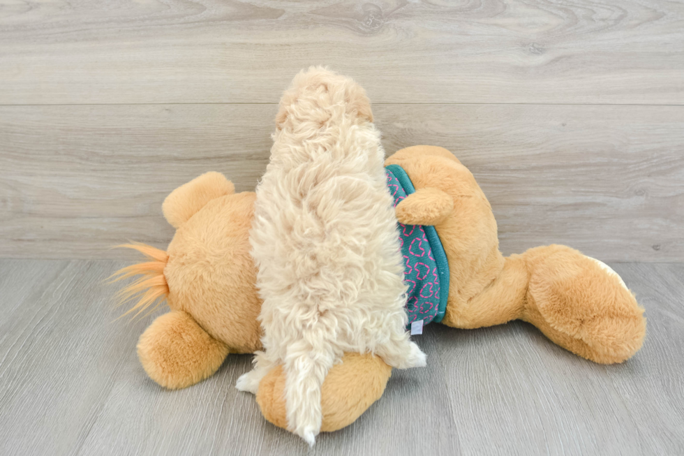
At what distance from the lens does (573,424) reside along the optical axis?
578 millimetres

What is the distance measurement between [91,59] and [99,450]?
2.14ft

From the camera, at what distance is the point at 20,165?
0.88 meters

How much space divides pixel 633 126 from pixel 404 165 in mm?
465

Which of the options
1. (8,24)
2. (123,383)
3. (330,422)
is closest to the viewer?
(330,422)

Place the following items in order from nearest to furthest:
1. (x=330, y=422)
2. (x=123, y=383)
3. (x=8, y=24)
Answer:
(x=330, y=422) → (x=123, y=383) → (x=8, y=24)

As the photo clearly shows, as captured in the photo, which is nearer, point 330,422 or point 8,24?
point 330,422

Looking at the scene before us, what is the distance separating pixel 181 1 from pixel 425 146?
49 cm

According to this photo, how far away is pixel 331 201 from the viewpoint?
0.54 m

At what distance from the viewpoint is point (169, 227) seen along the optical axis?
92 centimetres

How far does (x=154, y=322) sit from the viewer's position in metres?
0.63

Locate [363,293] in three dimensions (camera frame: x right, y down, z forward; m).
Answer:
(0.03, 0.08, 0.54)

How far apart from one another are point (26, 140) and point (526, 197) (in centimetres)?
99

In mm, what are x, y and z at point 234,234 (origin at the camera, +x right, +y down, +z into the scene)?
(-151, 10, 617)

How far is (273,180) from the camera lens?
580 millimetres

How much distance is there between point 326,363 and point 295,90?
37cm

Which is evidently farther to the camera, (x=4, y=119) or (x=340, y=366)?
(x=4, y=119)

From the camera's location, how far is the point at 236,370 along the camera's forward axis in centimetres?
68

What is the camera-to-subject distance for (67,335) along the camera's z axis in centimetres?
76

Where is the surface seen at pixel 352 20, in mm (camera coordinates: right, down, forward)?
(17, -355, 747)

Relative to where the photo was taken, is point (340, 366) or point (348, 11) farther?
point (348, 11)

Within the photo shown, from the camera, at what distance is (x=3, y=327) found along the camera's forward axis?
2.56 feet

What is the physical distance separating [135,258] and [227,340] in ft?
1.48
